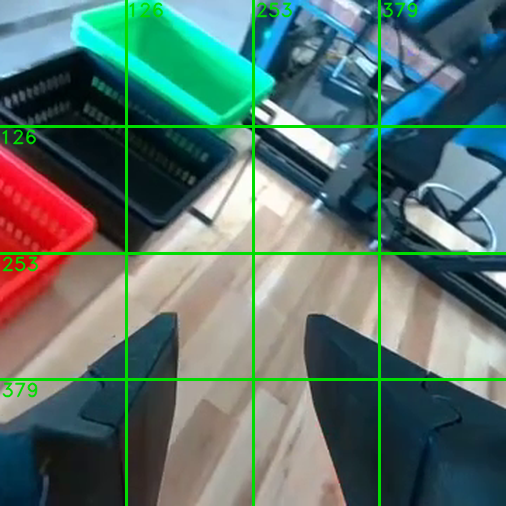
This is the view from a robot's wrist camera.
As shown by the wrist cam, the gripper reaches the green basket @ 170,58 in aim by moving up.
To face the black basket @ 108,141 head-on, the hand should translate 98 millimeters left and 15 millimeters up.
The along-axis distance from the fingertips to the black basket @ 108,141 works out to 308 millimeters.
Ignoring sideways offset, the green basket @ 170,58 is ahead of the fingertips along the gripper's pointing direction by 408 millimeters.
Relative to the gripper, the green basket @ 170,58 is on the left.
